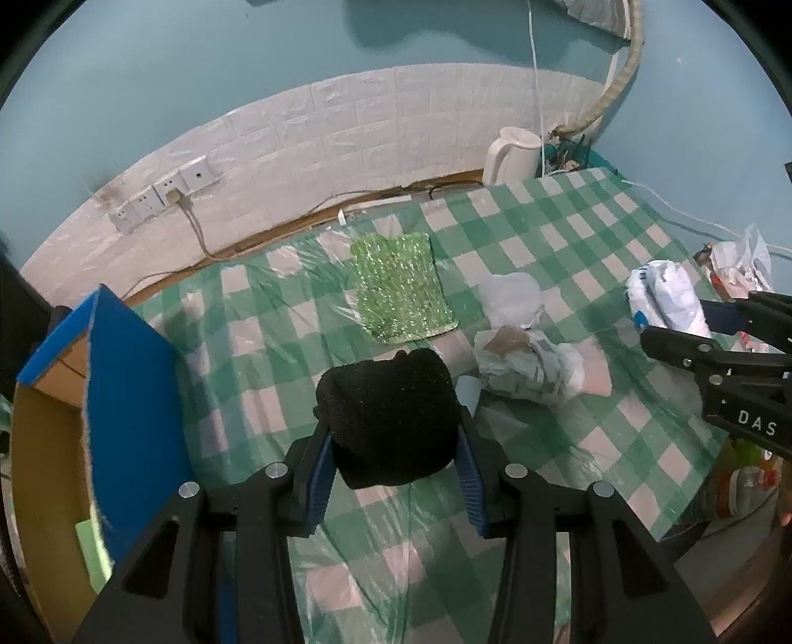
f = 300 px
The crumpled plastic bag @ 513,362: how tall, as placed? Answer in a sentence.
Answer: It's 1.5 inches tall.
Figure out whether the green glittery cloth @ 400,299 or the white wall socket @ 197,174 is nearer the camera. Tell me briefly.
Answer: The green glittery cloth.
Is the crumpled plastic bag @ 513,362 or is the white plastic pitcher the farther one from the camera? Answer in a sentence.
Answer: The more distant is the white plastic pitcher.
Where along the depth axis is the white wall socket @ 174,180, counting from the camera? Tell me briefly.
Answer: Around 21.3 inches.
